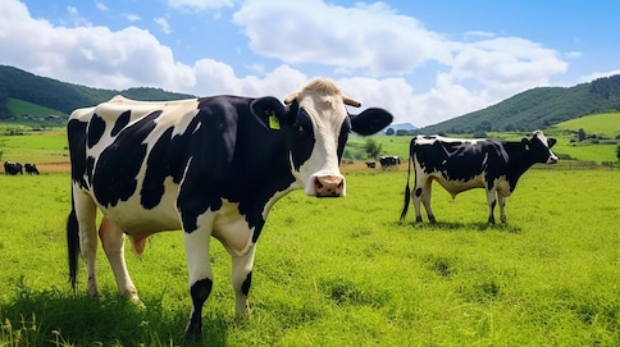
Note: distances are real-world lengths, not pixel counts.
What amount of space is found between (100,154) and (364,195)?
16933 millimetres

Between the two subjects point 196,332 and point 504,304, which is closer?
point 196,332

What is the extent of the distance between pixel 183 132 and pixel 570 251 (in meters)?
7.90

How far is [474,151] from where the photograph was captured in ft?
44.7

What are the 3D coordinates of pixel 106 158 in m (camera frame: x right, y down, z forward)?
(-2.04, -0.15, 5.10)

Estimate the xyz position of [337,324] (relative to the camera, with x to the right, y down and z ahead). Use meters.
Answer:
(0.26, 1.43, 4.73)

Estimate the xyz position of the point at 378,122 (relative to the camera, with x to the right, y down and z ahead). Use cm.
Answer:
(63, -47, 461)

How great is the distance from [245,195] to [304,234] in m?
6.27

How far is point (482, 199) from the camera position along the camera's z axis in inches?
797

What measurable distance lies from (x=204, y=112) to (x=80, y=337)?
2186 millimetres

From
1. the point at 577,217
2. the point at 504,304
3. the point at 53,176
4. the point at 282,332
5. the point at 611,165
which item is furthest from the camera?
the point at 611,165

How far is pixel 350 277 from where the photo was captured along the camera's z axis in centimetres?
635

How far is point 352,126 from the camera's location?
448 cm

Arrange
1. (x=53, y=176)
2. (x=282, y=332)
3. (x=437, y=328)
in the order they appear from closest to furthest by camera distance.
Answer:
(x=437, y=328) < (x=282, y=332) < (x=53, y=176)

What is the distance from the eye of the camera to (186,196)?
4243 mm

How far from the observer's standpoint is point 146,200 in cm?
472

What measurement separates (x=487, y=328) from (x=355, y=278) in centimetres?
232

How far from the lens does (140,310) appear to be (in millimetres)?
4844

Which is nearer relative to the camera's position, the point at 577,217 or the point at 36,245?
the point at 36,245

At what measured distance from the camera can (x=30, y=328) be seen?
3.99 meters

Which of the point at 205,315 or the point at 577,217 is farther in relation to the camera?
the point at 577,217

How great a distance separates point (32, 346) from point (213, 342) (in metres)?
1.38

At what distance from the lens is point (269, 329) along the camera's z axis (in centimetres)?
473
